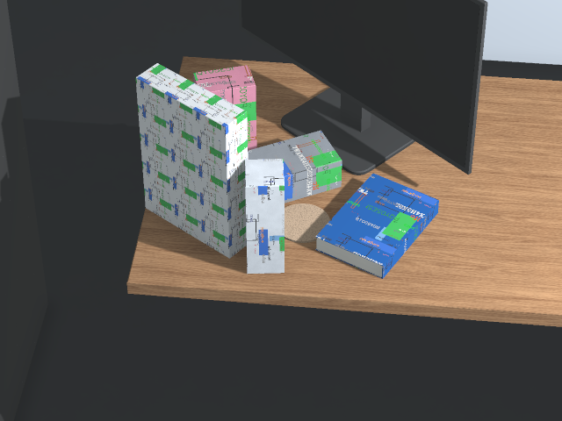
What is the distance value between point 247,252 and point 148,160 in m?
0.243

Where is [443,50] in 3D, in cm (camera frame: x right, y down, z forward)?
(27.4, -26.9, 285.5)

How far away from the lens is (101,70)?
454.2cm

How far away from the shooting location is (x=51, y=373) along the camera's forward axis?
3.743 meters

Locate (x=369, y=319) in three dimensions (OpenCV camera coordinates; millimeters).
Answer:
(201, 249, 3861)

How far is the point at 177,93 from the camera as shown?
2.797m

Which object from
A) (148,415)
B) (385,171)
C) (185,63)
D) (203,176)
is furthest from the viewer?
(148,415)

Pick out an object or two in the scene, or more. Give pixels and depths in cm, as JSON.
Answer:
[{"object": "box", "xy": [193, 158], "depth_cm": 284.2}, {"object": "book", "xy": [377, 225], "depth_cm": 294.8}]

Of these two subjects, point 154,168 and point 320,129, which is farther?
point 320,129

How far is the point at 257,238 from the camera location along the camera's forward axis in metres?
2.849

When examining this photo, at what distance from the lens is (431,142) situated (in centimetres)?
300.4

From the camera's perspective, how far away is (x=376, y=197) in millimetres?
3002

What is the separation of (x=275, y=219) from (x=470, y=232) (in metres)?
0.377

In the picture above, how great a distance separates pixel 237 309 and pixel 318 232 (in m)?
0.945

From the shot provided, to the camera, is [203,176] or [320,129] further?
[320,129]

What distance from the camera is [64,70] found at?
14.902 ft

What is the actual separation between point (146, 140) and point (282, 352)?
1.007m

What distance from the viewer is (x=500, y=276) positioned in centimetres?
290.0
